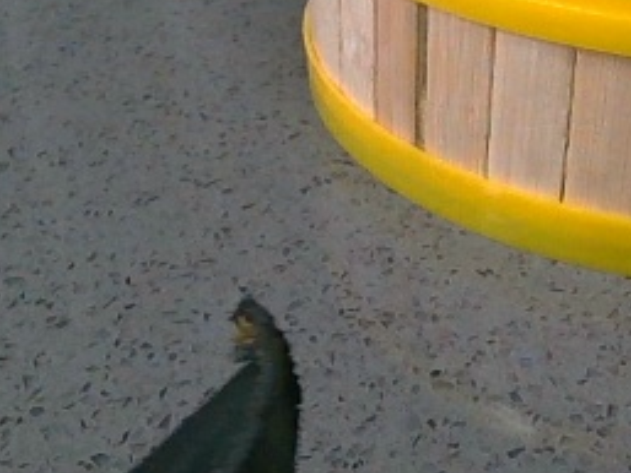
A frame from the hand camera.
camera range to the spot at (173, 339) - 20.1 centimeters
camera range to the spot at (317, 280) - 21.3 centimeters
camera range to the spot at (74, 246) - 22.9 centimeters
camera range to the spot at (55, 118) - 27.7 centimeters
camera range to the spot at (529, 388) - 18.2 centimeters
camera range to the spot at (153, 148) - 26.3 centimeters
